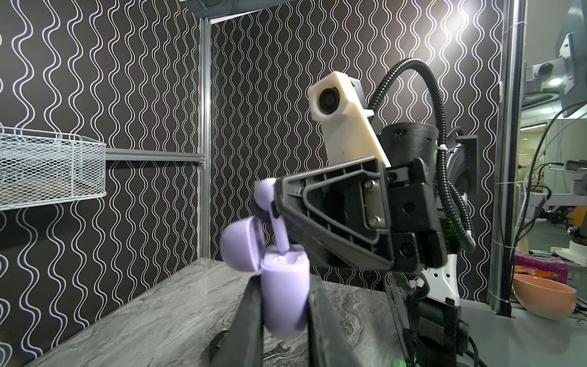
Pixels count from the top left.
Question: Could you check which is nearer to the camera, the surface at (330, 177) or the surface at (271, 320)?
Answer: the surface at (271, 320)

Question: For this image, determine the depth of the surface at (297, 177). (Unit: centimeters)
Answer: 9.9 cm

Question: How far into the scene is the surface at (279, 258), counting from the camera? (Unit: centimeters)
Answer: 8.5 cm

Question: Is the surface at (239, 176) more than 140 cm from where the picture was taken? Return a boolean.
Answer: false

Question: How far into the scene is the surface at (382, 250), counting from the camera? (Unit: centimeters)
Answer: 11.9 cm

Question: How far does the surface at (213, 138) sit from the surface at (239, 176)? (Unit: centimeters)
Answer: 20.3 cm

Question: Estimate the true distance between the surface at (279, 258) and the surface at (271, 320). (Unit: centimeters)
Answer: 2.1 cm

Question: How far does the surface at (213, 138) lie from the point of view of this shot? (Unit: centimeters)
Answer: 90.0 cm

